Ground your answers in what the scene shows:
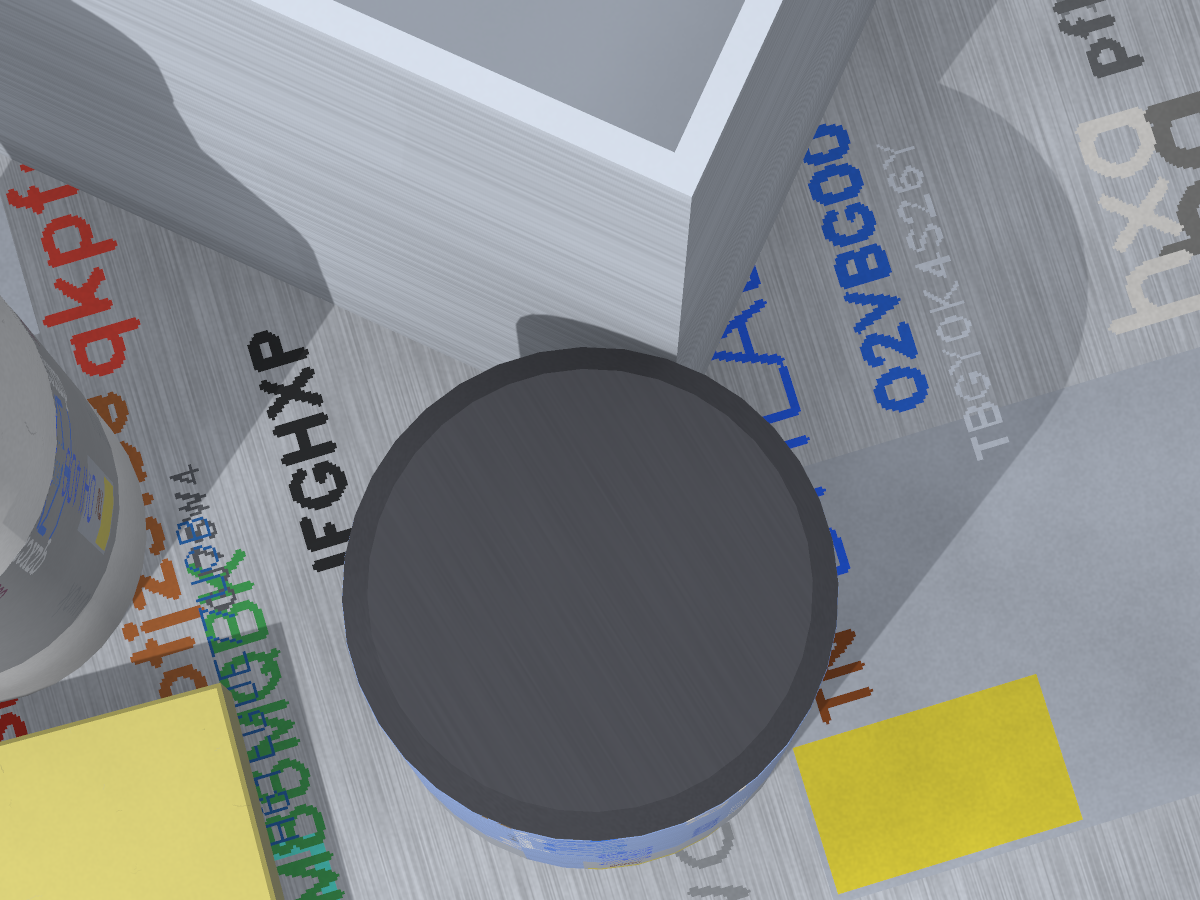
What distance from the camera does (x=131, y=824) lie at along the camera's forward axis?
67.8 cm

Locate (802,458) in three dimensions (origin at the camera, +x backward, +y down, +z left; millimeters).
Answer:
(-708, 2, -36)

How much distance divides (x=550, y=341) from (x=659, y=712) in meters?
0.079

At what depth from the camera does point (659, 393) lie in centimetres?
59.9

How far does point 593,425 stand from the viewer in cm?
59.8

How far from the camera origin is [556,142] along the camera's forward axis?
0.495 m

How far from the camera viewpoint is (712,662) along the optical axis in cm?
59.3

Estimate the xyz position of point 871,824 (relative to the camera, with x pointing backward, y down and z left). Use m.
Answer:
(-0.699, 0.065, -0.047)

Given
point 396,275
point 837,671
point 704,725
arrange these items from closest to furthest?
1. point 704,725
2. point 396,275
3. point 837,671

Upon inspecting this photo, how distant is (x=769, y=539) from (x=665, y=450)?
0.020 meters

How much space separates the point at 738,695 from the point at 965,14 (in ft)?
0.581

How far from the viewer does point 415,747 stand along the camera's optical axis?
593 mm

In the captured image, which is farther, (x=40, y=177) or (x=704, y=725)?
(x=40, y=177)

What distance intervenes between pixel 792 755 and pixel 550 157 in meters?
0.219

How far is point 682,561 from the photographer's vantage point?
595 mm

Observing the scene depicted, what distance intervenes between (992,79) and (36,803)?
212mm

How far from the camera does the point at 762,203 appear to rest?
0.650m

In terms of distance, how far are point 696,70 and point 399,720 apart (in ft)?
0.556

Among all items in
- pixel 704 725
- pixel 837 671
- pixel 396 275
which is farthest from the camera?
pixel 837 671

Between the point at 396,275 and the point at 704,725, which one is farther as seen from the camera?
the point at 396,275

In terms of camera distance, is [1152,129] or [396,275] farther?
[1152,129]

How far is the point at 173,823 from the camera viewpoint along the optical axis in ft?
2.223

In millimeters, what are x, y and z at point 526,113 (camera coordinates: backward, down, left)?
(-492, -41, 9)
